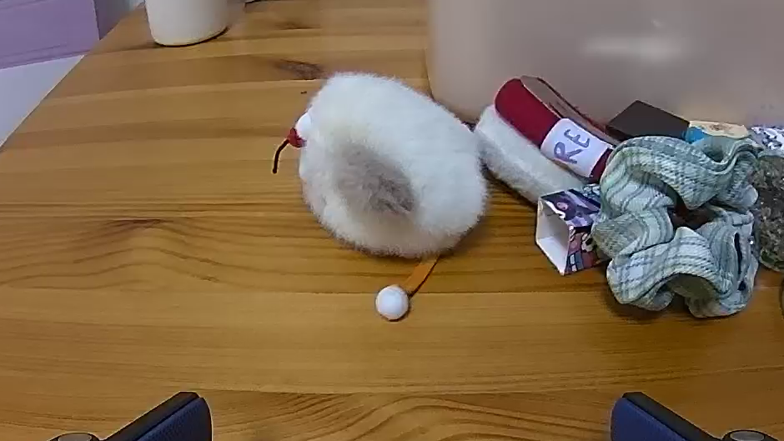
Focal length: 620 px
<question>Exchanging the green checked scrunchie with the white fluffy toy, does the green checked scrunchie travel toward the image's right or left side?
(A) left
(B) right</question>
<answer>(A)</answer>
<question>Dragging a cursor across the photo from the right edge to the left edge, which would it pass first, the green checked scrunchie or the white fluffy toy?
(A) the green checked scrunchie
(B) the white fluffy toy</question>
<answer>(A)</answer>
